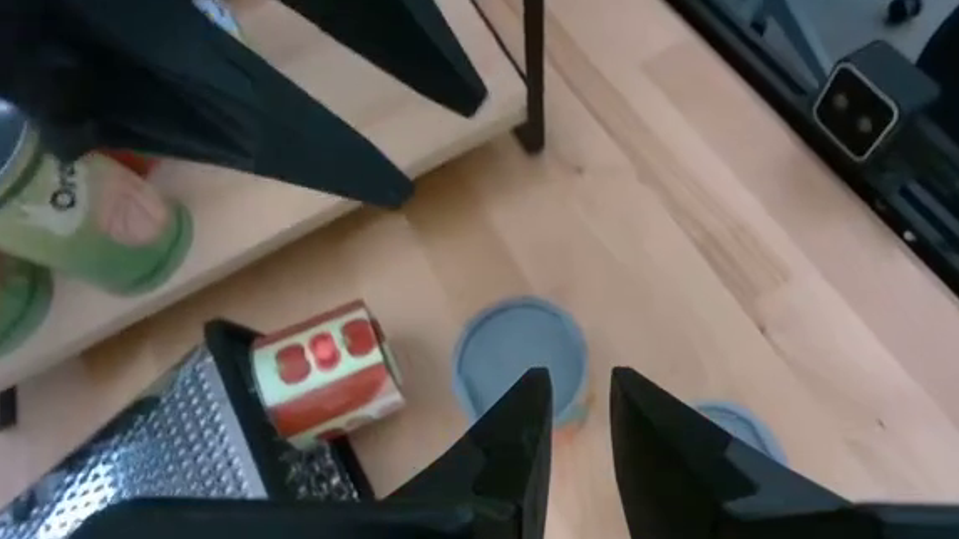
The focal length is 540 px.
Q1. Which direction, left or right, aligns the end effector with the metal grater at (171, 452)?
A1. Left, judging by the image.

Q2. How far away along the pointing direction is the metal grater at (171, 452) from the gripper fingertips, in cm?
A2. I'd say 11.1 centimetres.

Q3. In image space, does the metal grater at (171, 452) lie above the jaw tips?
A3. No.

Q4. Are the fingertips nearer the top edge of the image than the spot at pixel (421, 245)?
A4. No.

